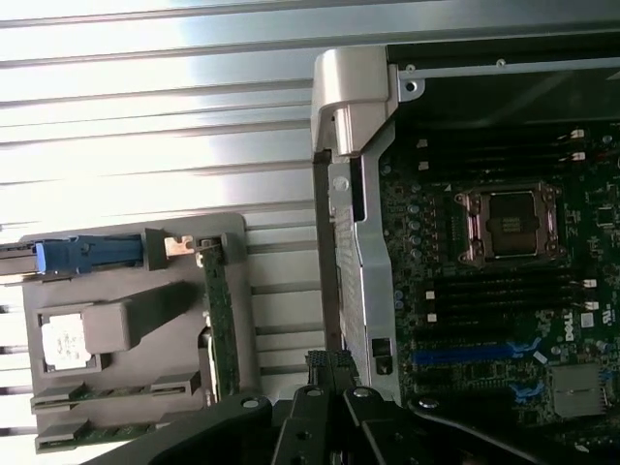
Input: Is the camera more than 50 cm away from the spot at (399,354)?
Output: No.
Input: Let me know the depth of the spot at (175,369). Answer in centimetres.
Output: 36.1 cm.
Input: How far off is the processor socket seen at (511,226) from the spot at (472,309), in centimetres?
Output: 8.6 cm.
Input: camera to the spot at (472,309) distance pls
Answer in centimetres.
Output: 35.2 cm.
